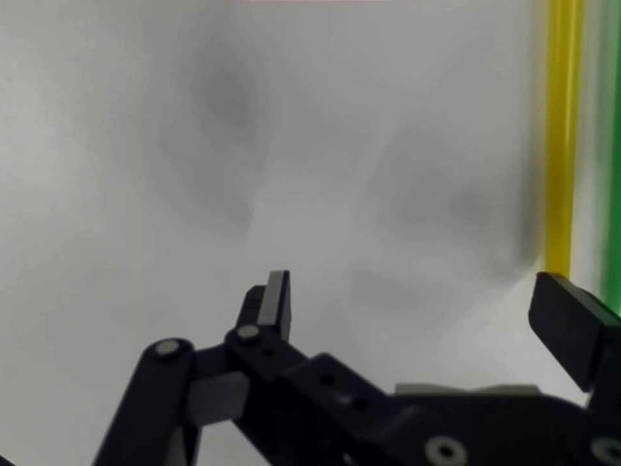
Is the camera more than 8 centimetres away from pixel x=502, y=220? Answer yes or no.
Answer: yes
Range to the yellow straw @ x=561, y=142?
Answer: 13.1 centimetres
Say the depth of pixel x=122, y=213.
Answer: 19.5 centimetres
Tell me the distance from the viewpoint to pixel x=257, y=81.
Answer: 14.4 centimetres
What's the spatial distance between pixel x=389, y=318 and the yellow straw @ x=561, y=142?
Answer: 9.8 centimetres
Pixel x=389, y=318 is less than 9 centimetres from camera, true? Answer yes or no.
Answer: no
